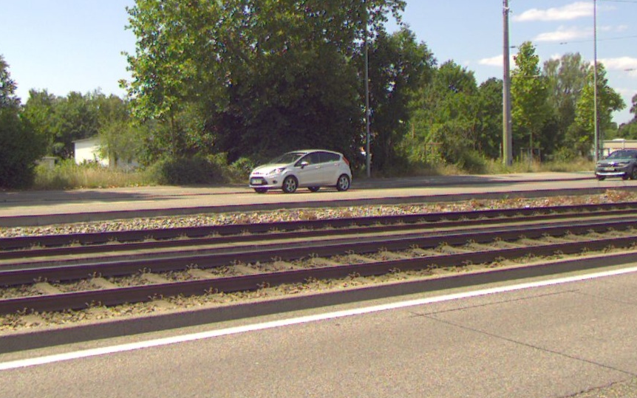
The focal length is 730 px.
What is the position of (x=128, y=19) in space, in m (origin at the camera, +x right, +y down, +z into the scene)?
(-7.86, -7.19, 29.25)

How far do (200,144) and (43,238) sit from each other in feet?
82.5

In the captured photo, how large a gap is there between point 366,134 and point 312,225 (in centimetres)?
2911

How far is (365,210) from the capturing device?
1658 cm

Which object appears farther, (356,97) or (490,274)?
(356,97)

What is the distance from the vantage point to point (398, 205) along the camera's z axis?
57.5 feet

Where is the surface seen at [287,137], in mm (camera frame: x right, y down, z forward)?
(-1445, -2685, 33277)

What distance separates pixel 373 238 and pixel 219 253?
2779mm

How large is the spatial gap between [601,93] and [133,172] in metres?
43.9

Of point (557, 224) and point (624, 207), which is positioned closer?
point (557, 224)

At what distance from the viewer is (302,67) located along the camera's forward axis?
33.9m

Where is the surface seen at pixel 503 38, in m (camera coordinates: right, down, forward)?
(11.29, -9.66, 47.64)

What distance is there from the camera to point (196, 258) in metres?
9.27

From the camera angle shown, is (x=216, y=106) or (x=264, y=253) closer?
(x=264, y=253)

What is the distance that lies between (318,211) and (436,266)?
20.6 feet

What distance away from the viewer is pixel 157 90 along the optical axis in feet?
98.0

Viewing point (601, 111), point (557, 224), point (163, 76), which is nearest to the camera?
point (557, 224)

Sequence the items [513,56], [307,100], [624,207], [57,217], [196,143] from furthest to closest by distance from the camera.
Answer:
[513,56] → [196,143] → [307,100] → [624,207] → [57,217]

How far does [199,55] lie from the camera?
98.7ft

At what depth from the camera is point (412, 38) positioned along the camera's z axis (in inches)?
1539

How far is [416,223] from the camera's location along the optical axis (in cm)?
1342

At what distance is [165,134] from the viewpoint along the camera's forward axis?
37093 millimetres

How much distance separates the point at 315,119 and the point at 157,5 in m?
9.07
